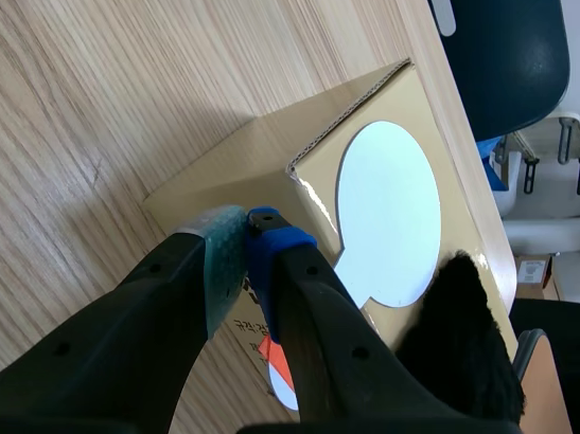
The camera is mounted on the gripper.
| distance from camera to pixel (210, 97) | 23.3cm |
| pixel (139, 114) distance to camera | 20.2cm |
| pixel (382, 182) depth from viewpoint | 15.7cm |
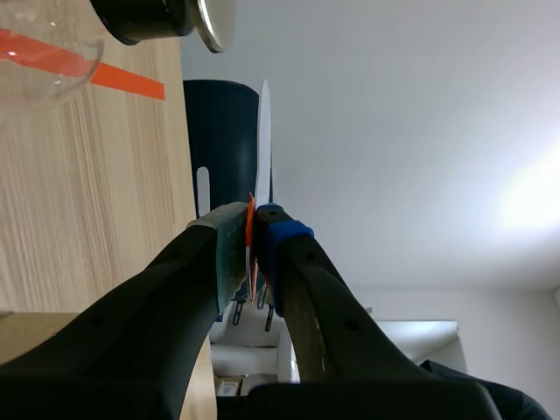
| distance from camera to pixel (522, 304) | 232.7cm |
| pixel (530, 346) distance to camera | 221.0cm |
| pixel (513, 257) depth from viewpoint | 198.8cm |
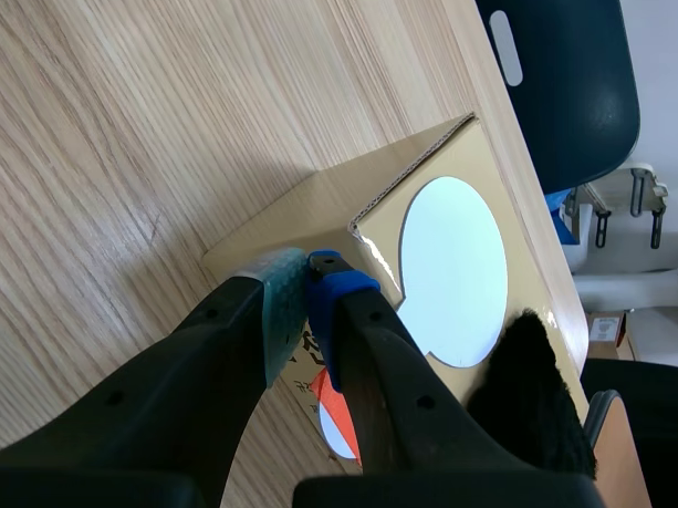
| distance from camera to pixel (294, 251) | 12.5cm |
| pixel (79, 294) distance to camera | 17.0cm |
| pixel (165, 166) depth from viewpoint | 19.9cm |
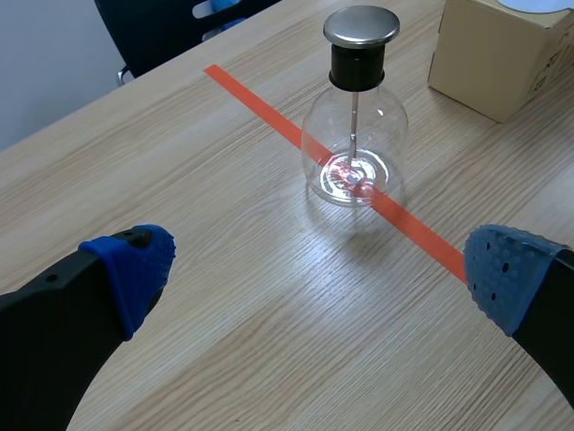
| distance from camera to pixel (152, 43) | 72.9cm |
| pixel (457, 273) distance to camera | 28.7cm |
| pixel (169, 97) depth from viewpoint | 45.5cm |
